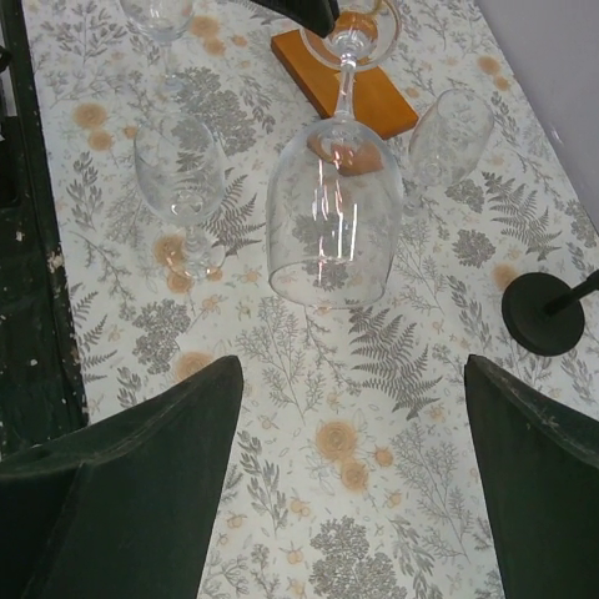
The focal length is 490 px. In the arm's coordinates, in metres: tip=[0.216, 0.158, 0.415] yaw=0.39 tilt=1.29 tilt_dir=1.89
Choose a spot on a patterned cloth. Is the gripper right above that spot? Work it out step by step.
Patterned cloth: at (352, 499)
Spot straight below the gripper: (268, 472)
Gap right in the image ≈ 0.090 m
Gap up in the image ≈ -0.026 m
Image right, in the arm's axes = (cos(yaw), sin(yaw)) = (cos(0.39), sin(0.39)) = (0.925, 0.380)
Image up, in the arm's axes = (-sin(yaw), cos(yaw)) = (-0.380, 0.925)
Move = gap right × image right + gap up × image up = 0.090 × (0.925, 0.380) + (-0.026) × (-0.380, 0.925) = (0.093, 0.010) m
Goal = tip + move = (0.216, 0.158) + (0.093, 0.010) = (0.309, 0.168) m
Distance to move = √(0.093² + 0.010²) = 0.094 m
Lined up (within 0.02 m)? 0.094 ≥ 0.02, so no
